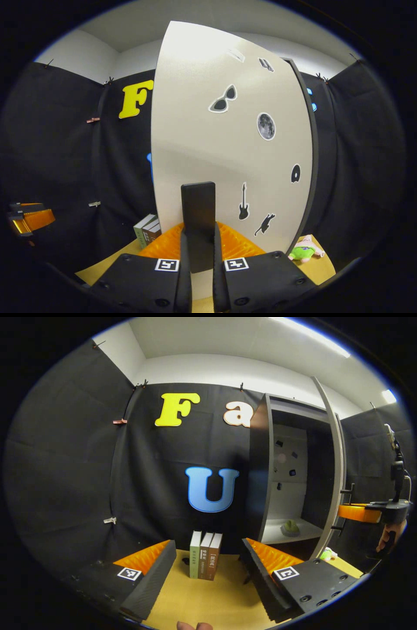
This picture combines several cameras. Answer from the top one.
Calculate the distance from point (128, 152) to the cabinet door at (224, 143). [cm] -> About 89.1 centimeters.
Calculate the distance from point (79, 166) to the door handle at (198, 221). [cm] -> About 115.0 centimeters.
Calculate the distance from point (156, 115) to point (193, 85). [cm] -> About 5.5 centimeters.
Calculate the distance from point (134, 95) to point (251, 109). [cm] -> About 101.1 centimeters.
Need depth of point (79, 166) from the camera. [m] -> Around 0.721 meters.
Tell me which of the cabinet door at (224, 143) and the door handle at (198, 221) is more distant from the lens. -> The cabinet door sits farther back.
